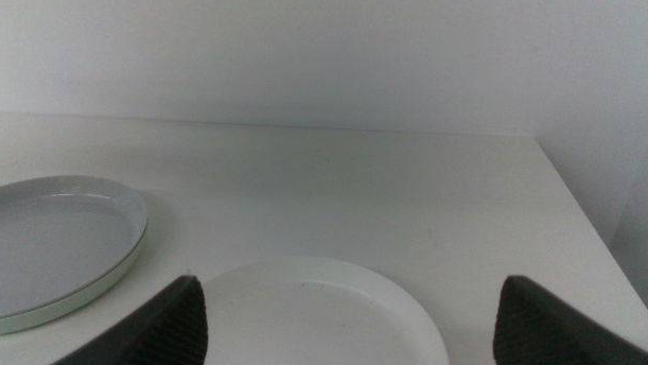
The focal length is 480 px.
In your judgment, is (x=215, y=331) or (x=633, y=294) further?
(x=633, y=294)

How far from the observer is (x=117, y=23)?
59.5 centimetres

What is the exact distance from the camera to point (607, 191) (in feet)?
2.167

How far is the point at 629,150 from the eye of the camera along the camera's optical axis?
63.0cm

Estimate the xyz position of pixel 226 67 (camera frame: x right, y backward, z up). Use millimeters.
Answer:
(-125, -612, 147)

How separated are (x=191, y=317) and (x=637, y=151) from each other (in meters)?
0.686

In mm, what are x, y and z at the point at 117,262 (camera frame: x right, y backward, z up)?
(-156, -361, -61)

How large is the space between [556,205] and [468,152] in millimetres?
135

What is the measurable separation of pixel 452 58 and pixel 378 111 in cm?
11.1

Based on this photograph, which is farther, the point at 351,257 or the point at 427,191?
the point at 427,191

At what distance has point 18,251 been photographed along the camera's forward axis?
389 mm

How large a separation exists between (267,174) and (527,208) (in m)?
0.271

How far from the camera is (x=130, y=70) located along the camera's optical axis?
0.624m

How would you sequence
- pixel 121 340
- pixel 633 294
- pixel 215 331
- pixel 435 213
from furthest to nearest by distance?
pixel 435 213, pixel 633 294, pixel 215 331, pixel 121 340

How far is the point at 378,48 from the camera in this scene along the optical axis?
588 millimetres

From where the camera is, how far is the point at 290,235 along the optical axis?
0.428 meters

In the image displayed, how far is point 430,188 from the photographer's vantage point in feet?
1.672

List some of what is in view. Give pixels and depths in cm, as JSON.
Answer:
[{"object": "white bowl", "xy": [315, 317], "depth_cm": 33.5}, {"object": "grey bowl", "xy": [50, 243], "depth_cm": 40.0}]
